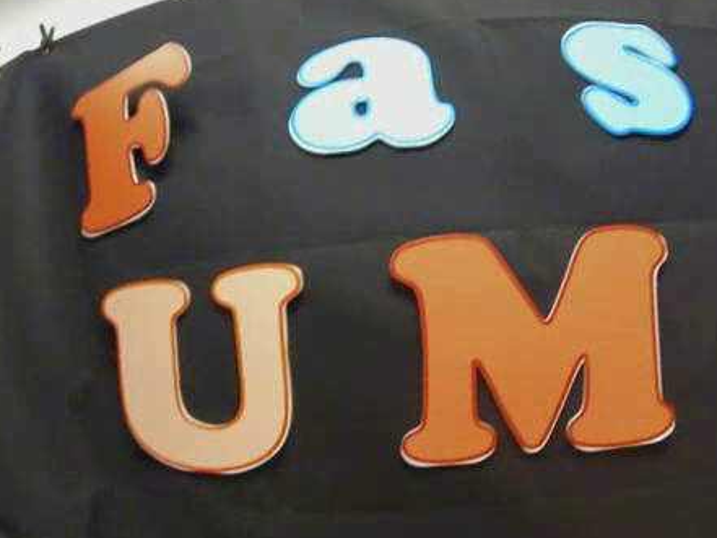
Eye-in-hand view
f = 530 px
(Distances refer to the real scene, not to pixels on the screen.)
**Calculate the distance from the spot at pixel <582, 403> to the spot at pixel <18, 210>. Answer in a sentence.**
distance from the spot at pixel <582, 403> to the spot at pixel <18, 210> is roughly 96.5 cm

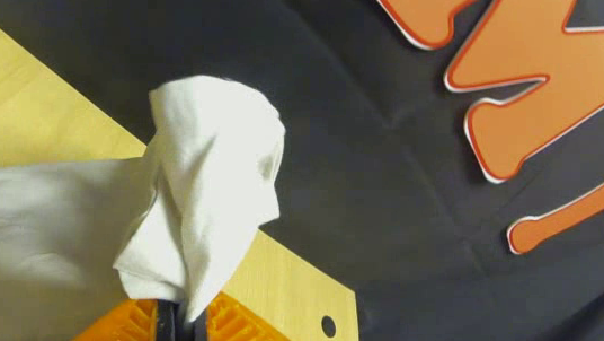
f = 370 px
**Calculate the distance from the spot at pixel <224, 168> to the spot at pixel <224, 334>. Answer in a sentence.**
distance from the spot at pixel <224, 168> to the spot at pixel <224, 334> is roughly 5.8 cm

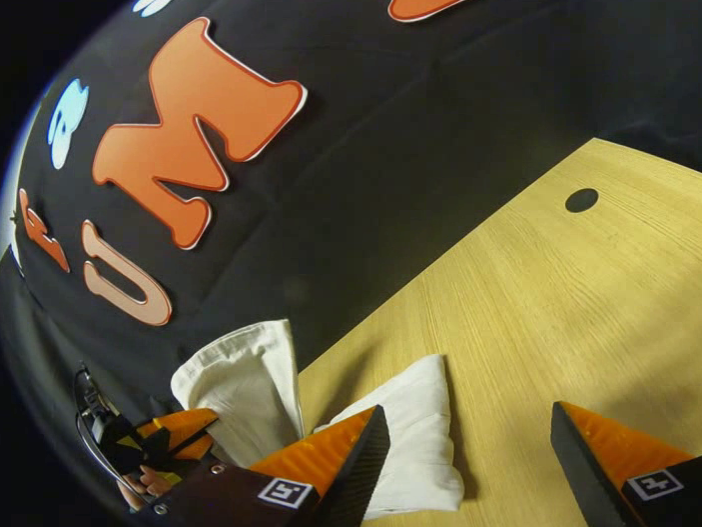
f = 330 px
**Calculate the distance from the spot at pixel <556, 39> to the spot at pixel <568, 430>. Answer in a sentence.**
distance from the spot at pixel <556, 39> to the spot at pixel <568, 430> is roughly 54.4 cm

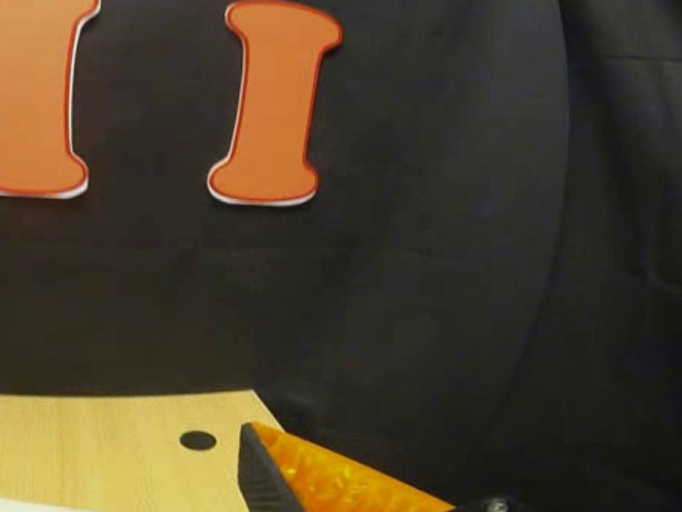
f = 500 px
**Calculate the distance from the spot at pixel <306, 342> to the spot at pixel <225, 124>. Answer in a sentence.**
distance from the spot at pixel <306, 342> to the spot at pixel <225, 124> is roughly 37.0 cm

